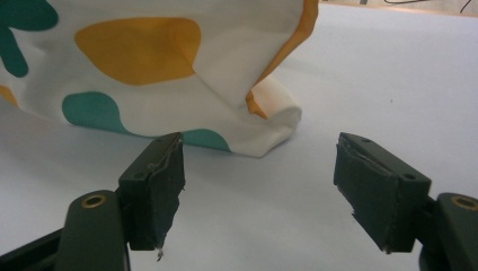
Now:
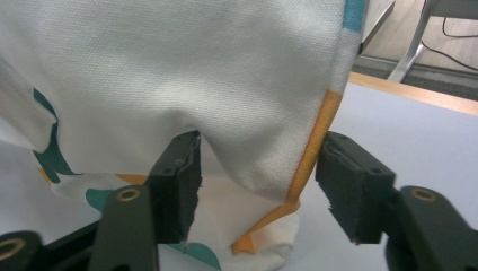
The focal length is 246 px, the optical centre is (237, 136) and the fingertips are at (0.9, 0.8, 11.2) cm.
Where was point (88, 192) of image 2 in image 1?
[66, 101]
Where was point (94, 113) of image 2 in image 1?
out of view
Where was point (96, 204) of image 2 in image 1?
[78, 119]
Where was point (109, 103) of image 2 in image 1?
out of view
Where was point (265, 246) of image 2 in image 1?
[274, 111]
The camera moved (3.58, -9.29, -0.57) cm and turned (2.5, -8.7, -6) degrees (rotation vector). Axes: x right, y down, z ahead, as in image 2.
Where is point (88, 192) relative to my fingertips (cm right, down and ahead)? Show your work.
Same point in image 1: (66, 101)
Lens distortion: small
Corrected for the turn = (66, 101) rotated by (-2.5, 8.7, 6) degrees = (121, 100)
Parallax in y = 100 − 192 = -92 px
Pixels from centre = 100 − 136 = -36 px
Depth = (focal length × move down − pixels from centre × move ahead) / parallax = (246 × (-9.29) − (-36) × (-0.57)) / (-92) = (-2285.34 − 20.52) / (-92) = -2305.86 / (-92) = 25.1 cm
Right of the camera ≈ -15.4 cm
Down from the camera ≈ 5.8 cm
Offset = (right, down, depth) − fingertips = (-15.4, 5.8, 25.1) − (0.9, 0.8, 11.2) = (-16.3, 5.0, 13.9) cm
If I closed now, would that point be between the fingertips? no
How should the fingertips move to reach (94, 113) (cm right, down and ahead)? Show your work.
Same point in image 1: out of view, so can't triangulate
Depth ≈ 11.4 cm
Right of the camera = (x − centre x) × depth / focal length = (94 − 237) × 11.4 / 246 = -6.6 cm
Down from the camera = (y − centre y) × depth / focal length = (113 − 136) × 11.4 / 246 = -1.1 cm
Offset = (right, down, depth) − fingertips = (-6.6, -1.1, 11.4) − (0.9, 0.8, 11.2) = (-7.5, -1.9, 0.2) cm
If I closed now, would that point be between the fingertips? no
